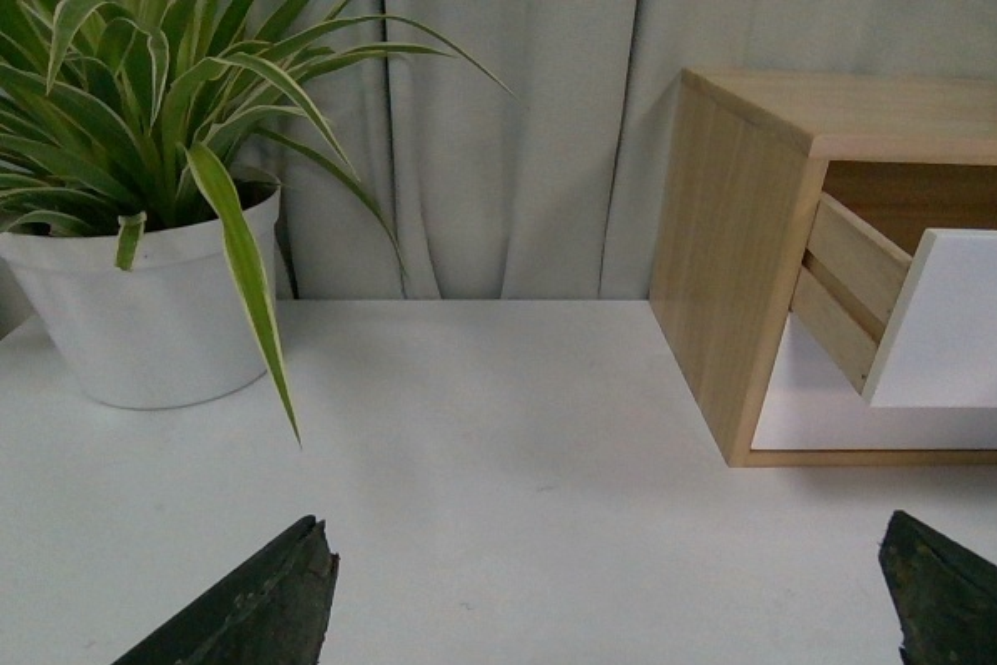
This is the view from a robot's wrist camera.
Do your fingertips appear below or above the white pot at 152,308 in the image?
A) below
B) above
A
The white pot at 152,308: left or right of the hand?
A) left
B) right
A
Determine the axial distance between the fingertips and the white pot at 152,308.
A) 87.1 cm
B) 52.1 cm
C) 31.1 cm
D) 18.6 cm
C
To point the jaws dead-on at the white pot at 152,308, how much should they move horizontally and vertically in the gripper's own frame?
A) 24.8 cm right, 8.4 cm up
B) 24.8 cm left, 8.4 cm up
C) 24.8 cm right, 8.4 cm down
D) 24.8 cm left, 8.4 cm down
D
